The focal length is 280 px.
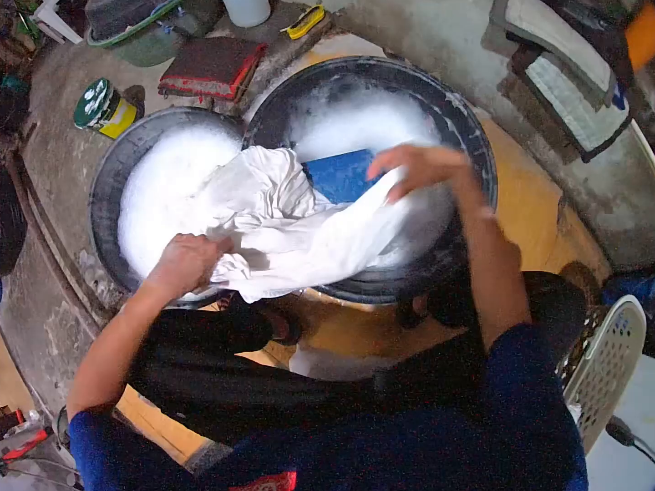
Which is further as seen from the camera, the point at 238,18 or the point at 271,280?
the point at 238,18

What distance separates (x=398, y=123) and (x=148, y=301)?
0.64 m

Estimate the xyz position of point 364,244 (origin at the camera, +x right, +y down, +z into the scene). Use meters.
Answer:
(0.060, -0.001, 0.449)

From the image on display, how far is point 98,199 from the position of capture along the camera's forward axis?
21.49 inches

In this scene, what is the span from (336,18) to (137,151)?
0.77 m

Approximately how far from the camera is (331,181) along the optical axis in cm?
57.1

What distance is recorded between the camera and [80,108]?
535mm

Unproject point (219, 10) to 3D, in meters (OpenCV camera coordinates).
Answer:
(-0.367, -0.867, 0.693)

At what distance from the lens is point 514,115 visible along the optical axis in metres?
0.66

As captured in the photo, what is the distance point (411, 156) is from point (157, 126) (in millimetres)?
632

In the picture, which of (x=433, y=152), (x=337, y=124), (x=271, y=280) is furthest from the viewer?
(x=337, y=124)

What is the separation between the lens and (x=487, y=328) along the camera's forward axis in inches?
13.32

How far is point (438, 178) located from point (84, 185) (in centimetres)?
111.1

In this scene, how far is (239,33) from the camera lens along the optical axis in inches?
28.72

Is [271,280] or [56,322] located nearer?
[271,280]

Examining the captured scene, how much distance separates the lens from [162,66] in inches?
27.72

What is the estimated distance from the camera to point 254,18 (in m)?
0.70

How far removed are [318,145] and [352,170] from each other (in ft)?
0.44

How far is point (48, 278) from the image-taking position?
623mm

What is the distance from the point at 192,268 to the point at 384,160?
312 millimetres

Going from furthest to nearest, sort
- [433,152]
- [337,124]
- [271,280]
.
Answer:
1. [337,124]
2. [271,280]
3. [433,152]

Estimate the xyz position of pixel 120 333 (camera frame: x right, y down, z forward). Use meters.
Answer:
(-0.242, 0.106, 0.251)
